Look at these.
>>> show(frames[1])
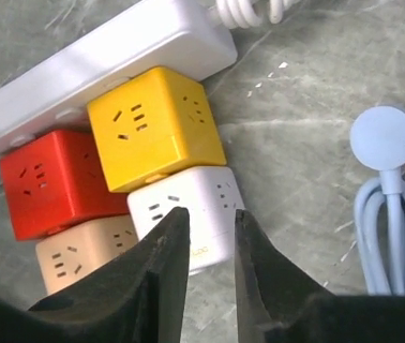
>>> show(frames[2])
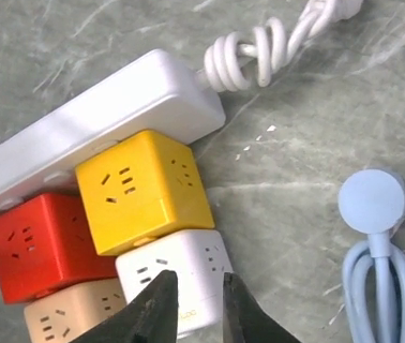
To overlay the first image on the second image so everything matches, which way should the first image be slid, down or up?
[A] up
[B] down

[B] down

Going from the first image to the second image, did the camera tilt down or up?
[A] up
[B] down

[A] up

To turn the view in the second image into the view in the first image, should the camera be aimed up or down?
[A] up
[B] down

[B] down

